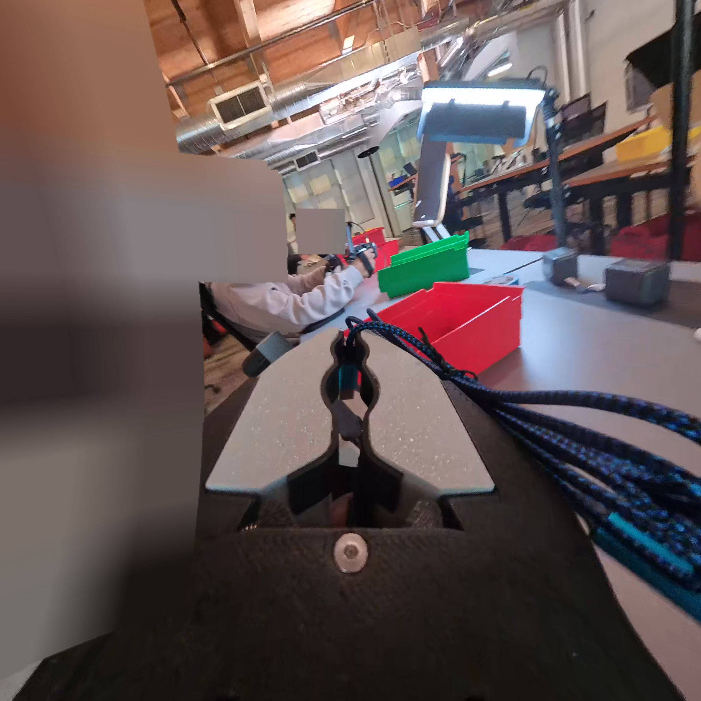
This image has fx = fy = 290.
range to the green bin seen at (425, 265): 0.9 meters
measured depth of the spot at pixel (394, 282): 1.0 meters
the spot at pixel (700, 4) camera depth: 3.0 meters
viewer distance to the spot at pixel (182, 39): 3.3 meters
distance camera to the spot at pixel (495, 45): 4.5 meters
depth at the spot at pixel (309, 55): 4.2 meters
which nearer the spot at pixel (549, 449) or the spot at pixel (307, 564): the spot at pixel (307, 564)
